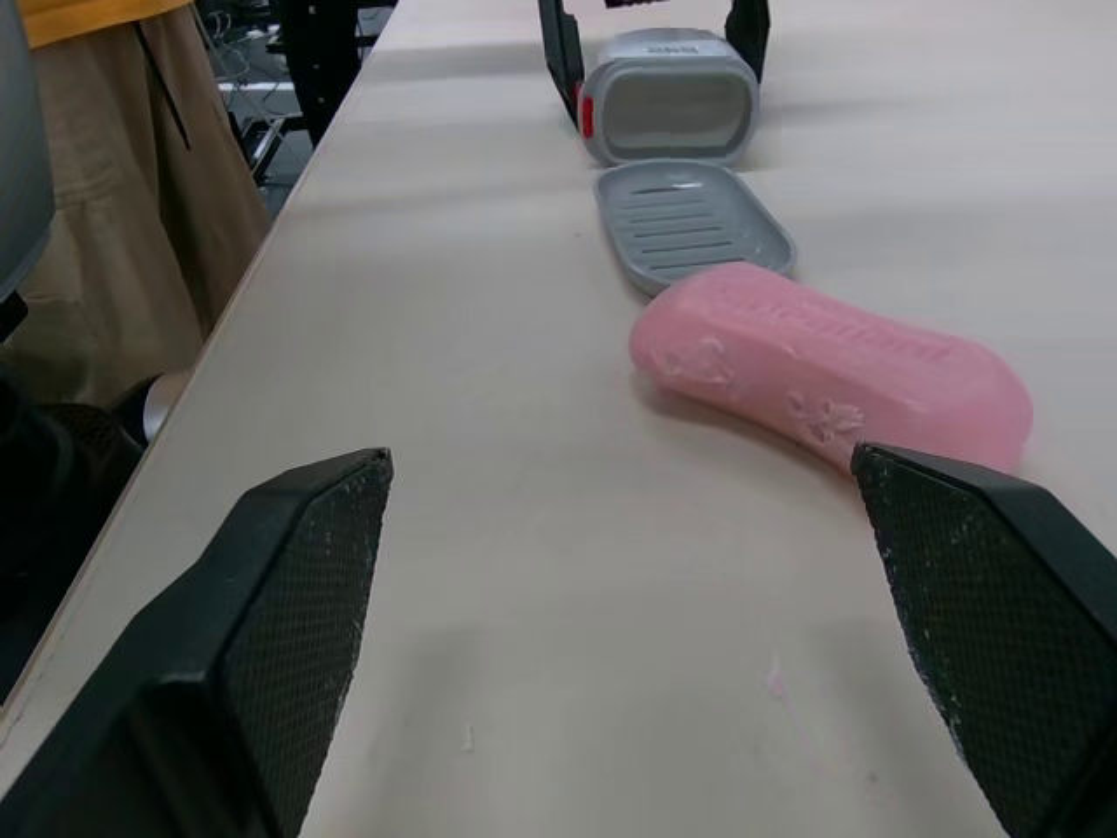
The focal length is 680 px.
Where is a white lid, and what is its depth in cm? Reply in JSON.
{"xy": [669, 91], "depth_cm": 27.9}
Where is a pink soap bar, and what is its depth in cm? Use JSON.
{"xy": [831, 374], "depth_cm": 14.6}
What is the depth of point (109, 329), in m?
0.580
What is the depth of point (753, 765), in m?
0.098
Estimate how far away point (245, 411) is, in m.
0.176
